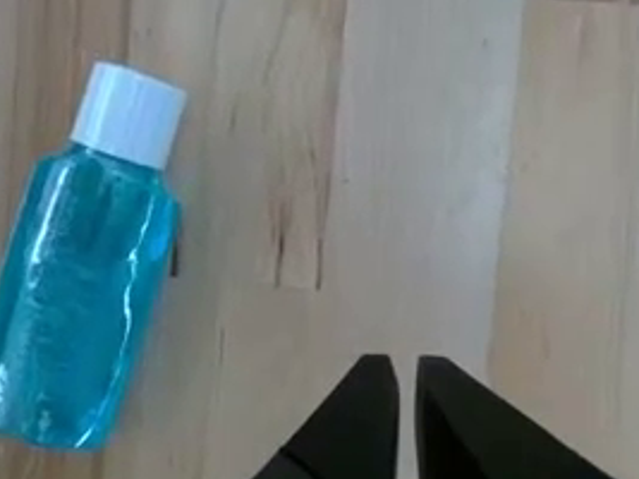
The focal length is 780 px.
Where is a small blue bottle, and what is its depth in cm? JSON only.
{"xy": [87, 252], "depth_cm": 17.9}
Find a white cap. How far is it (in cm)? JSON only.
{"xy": [130, 106], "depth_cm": 17.5}
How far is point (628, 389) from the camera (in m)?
0.20
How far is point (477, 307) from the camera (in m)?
0.20
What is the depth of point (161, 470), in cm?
20.1
